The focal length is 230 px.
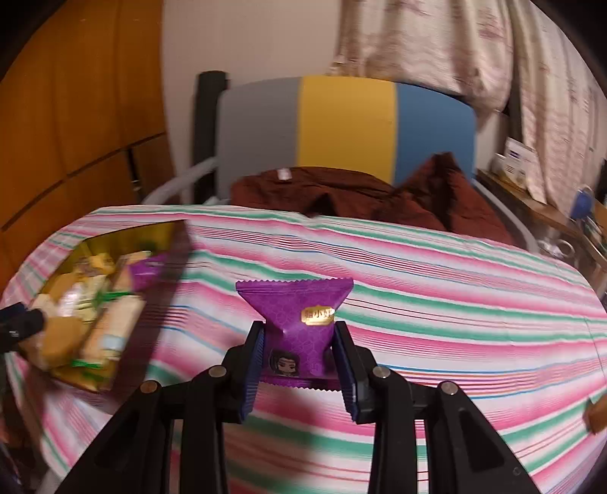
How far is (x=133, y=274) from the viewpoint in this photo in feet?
0.895

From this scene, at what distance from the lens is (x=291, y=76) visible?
869 millimetres

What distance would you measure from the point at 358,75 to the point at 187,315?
1.127m

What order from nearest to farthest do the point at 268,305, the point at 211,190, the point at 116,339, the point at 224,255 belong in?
the point at 268,305
the point at 116,339
the point at 224,255
the point at 211,190

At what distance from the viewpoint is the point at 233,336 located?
0.738 ft

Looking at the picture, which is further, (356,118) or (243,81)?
(243,81)

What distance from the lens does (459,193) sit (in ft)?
1.892

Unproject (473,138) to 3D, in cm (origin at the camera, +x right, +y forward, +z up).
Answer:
(73.2, 65.3, 53.0)

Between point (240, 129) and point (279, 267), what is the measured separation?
0.826 metres

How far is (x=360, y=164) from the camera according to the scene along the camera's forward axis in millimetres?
821

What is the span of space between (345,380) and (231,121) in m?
1.064

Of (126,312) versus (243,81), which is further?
(243,81)

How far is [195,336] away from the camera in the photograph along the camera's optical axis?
218 millimetres

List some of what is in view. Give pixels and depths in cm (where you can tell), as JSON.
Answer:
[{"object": "tan block", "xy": [598, 416]}, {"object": "purple snack packet", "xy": [298, 315], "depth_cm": 10.5}]

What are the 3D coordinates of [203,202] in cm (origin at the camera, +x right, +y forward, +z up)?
(-47.4, 108.1, 31.6)

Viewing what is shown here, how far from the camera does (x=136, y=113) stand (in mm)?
825

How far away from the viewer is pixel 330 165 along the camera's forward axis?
2.789 ft

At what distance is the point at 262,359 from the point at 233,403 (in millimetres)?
38
